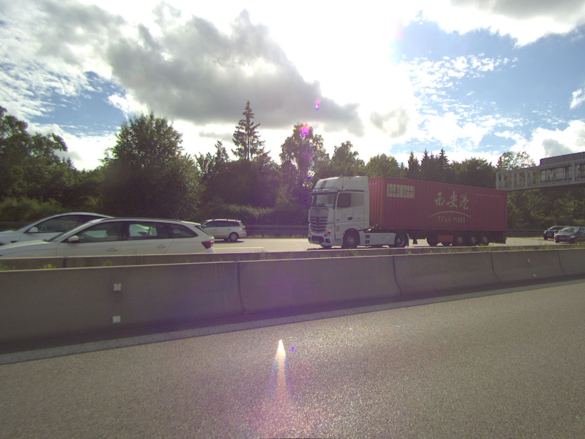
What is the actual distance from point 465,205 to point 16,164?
40.8 metres

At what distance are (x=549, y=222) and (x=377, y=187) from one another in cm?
5474

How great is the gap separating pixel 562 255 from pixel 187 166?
3178cm

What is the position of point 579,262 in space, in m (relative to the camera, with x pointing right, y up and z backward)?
(9.51, -1.37, -11.68)

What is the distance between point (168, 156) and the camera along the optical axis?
33478mm

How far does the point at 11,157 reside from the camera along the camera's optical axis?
4069 centimetres

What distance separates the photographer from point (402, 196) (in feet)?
69.7

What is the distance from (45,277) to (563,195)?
80.0m

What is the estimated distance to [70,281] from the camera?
4.81 meters

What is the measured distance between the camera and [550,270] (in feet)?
34.6

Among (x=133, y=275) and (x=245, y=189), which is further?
(x=245, y=189)

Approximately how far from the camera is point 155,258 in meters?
6.46

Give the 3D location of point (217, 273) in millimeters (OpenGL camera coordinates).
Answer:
(-1203, -831, -5814)

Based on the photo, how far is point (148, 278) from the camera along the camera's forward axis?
17.4ft

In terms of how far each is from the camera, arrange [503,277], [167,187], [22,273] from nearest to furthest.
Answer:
[22,273]
[503,277]
[167,187]

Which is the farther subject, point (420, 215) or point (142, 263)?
point (420, 215)

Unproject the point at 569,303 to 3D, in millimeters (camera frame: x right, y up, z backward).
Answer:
(5228, -1529, -6652)

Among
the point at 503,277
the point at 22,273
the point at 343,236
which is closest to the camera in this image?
the point at 22,273

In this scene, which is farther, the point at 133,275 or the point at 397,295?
the point at 397,295

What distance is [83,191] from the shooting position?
4298cm

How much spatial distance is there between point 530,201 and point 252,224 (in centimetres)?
6554

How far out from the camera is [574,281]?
929 cm

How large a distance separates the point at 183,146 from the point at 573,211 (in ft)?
270
